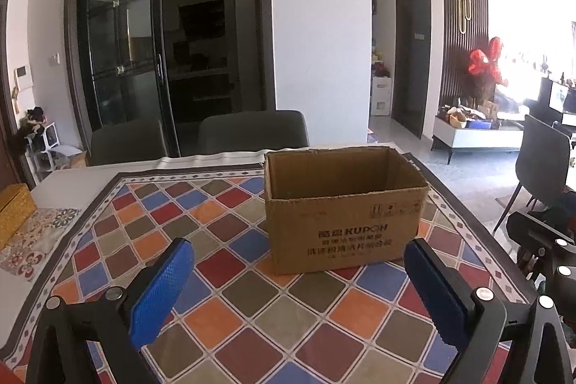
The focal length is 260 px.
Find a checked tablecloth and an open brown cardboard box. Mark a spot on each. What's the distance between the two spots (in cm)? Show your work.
Checked tablecloth: pixel (260, 321), depth ≈ 30.7 cm
Open brown cardboard box: pixel (343, 212), depth ≈ 32.8 cm
Difference in the image plane ≈ 19.1 cm
Depth difference = 32.8 − 30.7 = 2.1 cm
Total distance = √(difference in the image plane² + depth difference²) = √(19.1² + 2.1²) = 19.2 cm
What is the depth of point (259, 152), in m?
0.817
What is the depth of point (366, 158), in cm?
45.7
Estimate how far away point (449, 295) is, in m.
0.069
